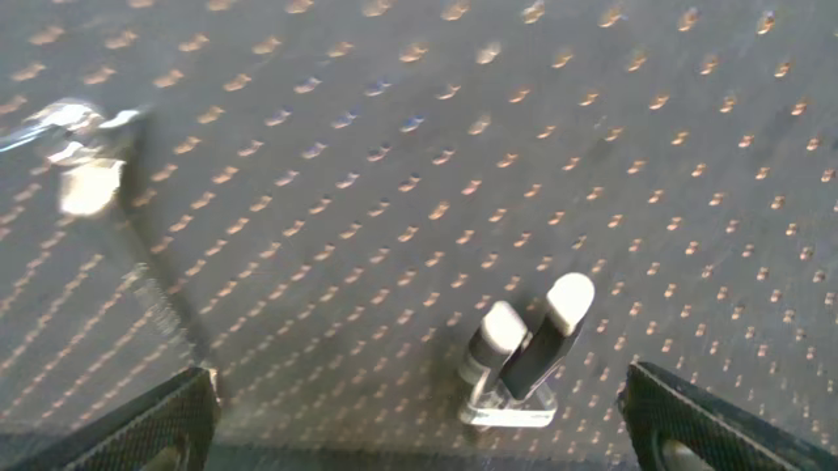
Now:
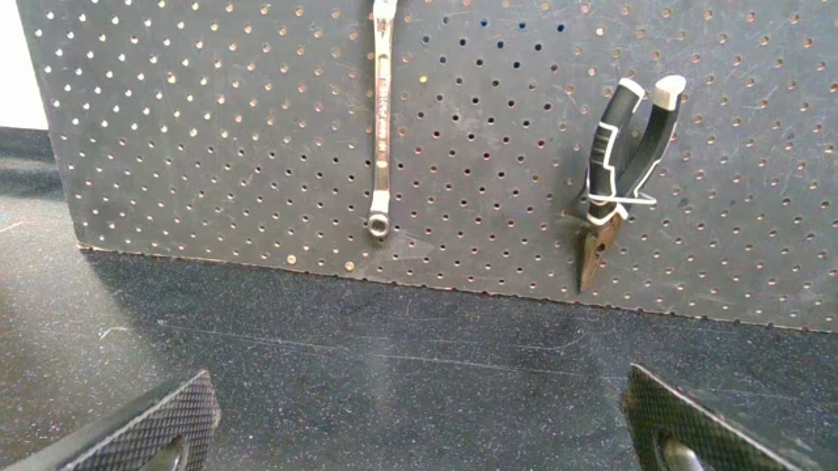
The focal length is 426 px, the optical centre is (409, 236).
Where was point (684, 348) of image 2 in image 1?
out of view
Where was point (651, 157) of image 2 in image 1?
[547, 368]
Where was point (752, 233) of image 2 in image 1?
hidden
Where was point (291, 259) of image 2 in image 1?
hidden
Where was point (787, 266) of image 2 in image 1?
hidden
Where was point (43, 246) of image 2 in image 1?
out of view
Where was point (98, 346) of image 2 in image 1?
out of view
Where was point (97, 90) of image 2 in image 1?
out of view
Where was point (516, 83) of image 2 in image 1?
[352, 254]
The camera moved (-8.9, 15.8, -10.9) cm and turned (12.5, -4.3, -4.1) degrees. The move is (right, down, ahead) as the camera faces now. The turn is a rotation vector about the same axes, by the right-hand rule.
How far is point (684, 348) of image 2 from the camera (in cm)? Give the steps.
In image 1: out of view, so can't triangulate
Depth ≈ 31.7 cm
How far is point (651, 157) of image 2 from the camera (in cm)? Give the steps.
In image 1: (547, 368)
Lens distortion: small
Corrected for the turn = (547, 368) rotated by (-12.5, 4.3, 4.1) degrees = (585, 498)
Parallax in y = 498 - 157 = 341 px
Pixels from centre = 498 - 236 = 262 px
Depth = (focal length × move down - pixels from centre × move ahead) / parallax = (426 × 15.8 - 262 × (-10.9)) / 341 = (6730.8 - (-2855.8)) / 341 = 9586.6 / 341 = 28.1 cm
